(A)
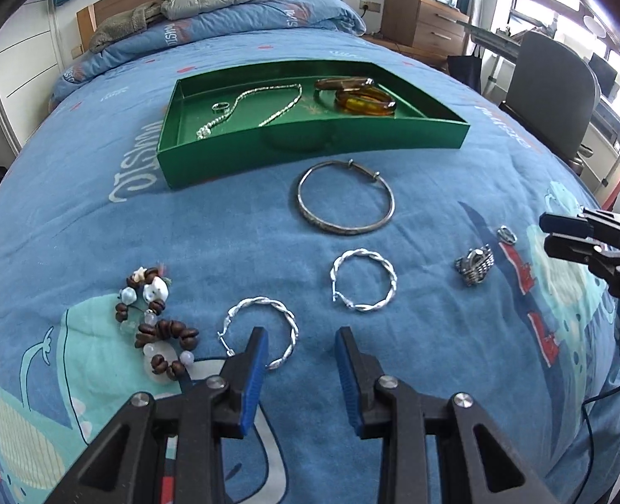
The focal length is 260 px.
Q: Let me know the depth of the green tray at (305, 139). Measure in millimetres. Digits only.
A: 184
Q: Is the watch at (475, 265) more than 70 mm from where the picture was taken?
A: yes
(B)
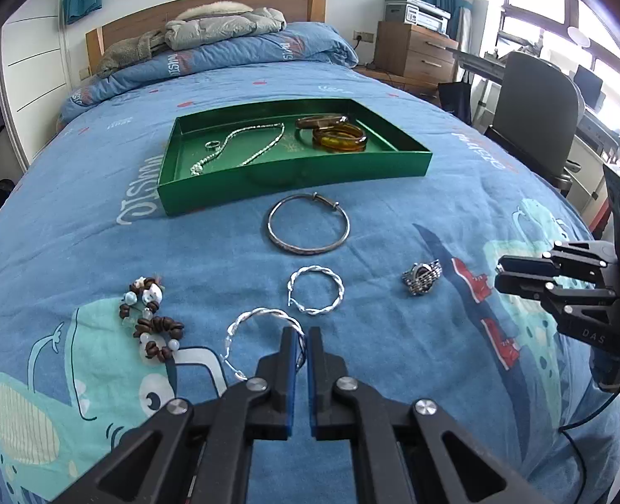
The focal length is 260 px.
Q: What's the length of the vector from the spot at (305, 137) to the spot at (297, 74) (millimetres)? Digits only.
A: 647
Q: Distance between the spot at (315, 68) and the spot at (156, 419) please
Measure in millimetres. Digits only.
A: 1196
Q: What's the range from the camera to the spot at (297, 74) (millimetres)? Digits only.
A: 762
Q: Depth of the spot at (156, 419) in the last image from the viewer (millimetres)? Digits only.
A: 53
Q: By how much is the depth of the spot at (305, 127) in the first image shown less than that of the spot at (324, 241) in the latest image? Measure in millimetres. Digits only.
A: 33
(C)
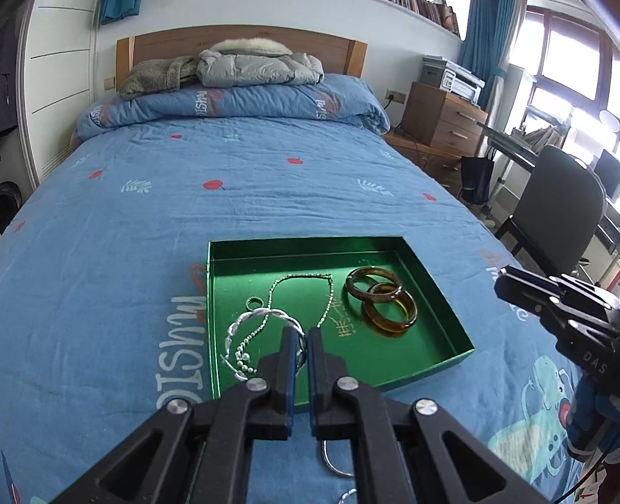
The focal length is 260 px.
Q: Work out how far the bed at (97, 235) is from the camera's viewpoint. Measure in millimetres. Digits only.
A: 331
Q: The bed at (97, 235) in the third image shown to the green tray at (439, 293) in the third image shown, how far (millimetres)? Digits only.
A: 560
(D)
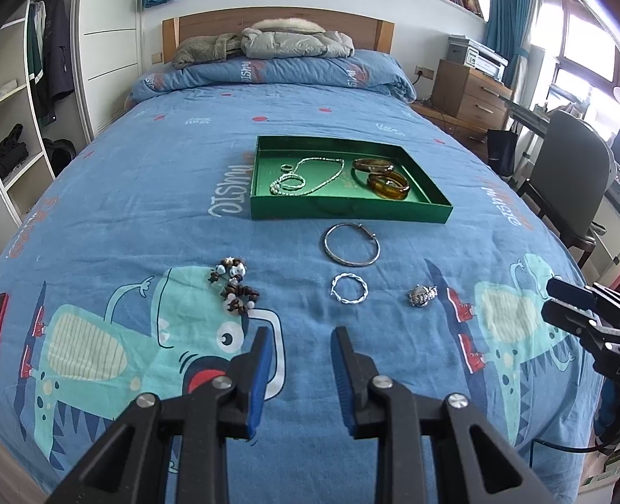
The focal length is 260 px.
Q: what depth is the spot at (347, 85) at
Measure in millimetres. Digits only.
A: 1153
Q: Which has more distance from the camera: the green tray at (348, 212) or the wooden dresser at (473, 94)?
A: wooden dresser
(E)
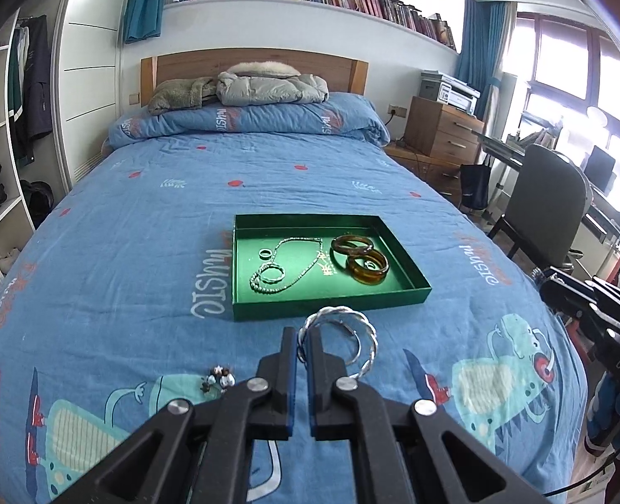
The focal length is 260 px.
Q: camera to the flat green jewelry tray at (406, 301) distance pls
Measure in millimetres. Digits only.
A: 373
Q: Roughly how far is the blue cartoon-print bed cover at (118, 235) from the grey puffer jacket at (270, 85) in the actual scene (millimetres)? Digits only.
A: 1079
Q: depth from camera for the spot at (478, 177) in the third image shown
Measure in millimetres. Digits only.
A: 1428
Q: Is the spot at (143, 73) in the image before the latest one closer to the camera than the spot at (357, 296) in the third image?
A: no
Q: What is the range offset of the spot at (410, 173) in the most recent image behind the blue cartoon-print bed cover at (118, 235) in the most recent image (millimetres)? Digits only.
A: 620
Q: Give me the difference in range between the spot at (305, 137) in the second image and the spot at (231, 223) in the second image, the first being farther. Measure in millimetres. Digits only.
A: 120
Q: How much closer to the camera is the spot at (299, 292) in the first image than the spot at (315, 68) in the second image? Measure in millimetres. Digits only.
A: 760
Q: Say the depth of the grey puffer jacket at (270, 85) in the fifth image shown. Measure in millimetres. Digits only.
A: 1103
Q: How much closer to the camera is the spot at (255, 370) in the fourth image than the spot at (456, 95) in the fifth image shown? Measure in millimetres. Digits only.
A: 1356
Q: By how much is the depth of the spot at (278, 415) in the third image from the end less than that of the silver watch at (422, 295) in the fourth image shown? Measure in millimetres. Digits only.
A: 197
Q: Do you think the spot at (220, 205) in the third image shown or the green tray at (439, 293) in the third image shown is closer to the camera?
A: green tray at (439, 293) in the third image shown
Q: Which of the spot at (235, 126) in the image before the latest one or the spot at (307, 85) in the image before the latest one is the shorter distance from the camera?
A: spot at (235, 126) in the image before the latest one
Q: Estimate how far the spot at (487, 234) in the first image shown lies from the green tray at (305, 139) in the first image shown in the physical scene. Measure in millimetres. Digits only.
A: 162
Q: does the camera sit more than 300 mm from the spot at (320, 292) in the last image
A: yes
